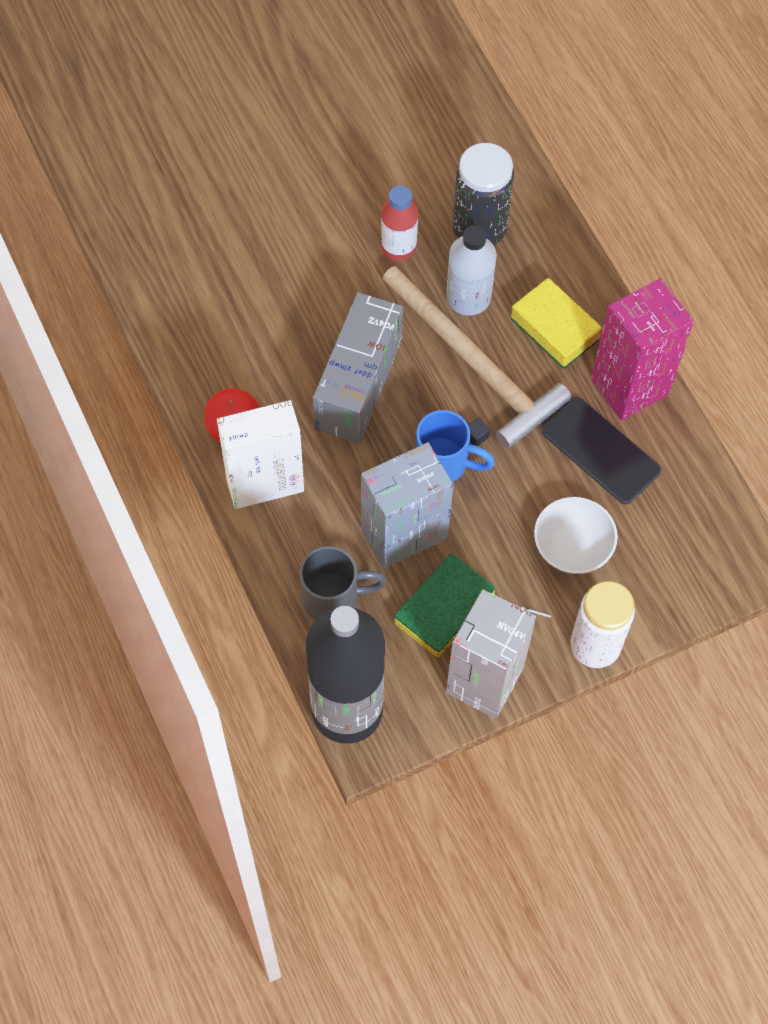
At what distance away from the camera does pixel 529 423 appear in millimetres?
2351

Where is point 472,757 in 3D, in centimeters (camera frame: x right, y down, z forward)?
(15.0, 41.6, 306.4)

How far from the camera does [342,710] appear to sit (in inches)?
81.81

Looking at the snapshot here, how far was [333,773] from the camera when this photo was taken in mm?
2184

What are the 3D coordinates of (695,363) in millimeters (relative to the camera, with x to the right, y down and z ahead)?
(583, -278, 3380)

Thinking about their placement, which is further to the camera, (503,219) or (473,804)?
(473,804)

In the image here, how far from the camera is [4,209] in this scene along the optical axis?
11.498 ft

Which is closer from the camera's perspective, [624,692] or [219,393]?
[219,393]

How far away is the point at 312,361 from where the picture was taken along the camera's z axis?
2413 millimetres

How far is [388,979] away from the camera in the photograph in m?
2.91

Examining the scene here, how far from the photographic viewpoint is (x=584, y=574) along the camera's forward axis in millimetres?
2291

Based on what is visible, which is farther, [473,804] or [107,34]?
[473,804]

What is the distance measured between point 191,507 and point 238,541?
959 mm

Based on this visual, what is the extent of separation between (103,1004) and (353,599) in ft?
3.38

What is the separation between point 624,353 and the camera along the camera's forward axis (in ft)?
7.41

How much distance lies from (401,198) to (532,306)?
0.23 m

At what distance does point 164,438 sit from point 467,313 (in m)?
1.01
